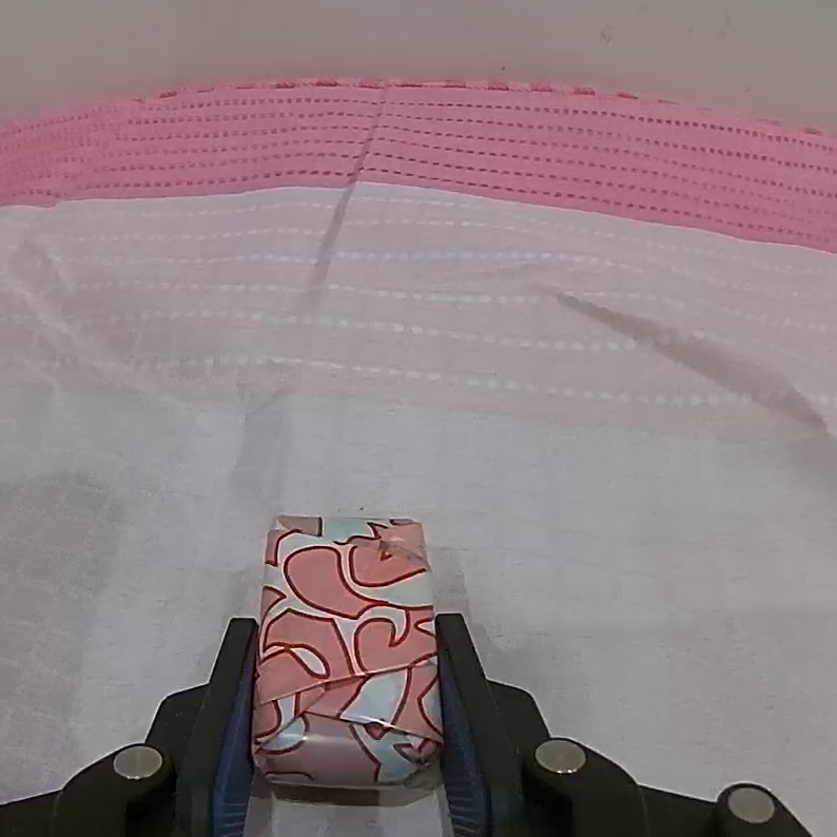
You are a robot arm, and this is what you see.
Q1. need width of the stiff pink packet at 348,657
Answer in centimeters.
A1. 3.0

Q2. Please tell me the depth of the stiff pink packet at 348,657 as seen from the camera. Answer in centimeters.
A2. 10.5

